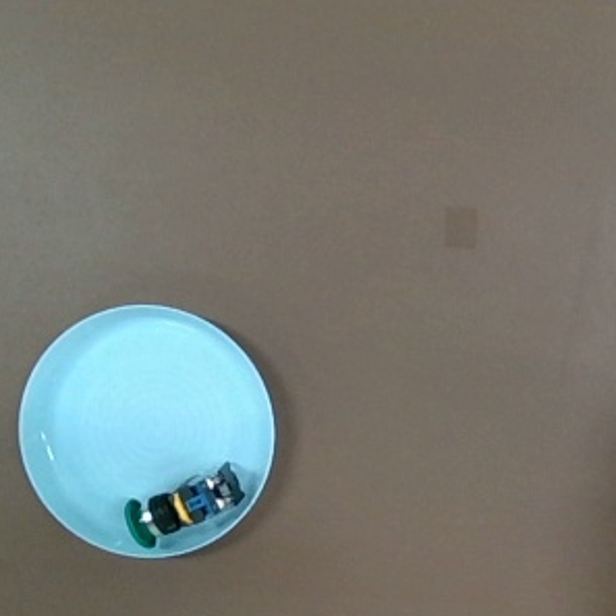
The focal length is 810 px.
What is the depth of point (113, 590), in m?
0.607
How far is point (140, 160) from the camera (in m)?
0.583
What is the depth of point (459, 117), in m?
0.585
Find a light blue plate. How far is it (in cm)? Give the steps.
Pixel: (142, 397)
Endpoints: (19, 431), (274, 431)
Apparent size = 274 - 19 = 255 px
True size ≈ 18.5 cm
Distance = focal length · true size / apparent size = 810 · 18.5 / 255 = 58.8 cm
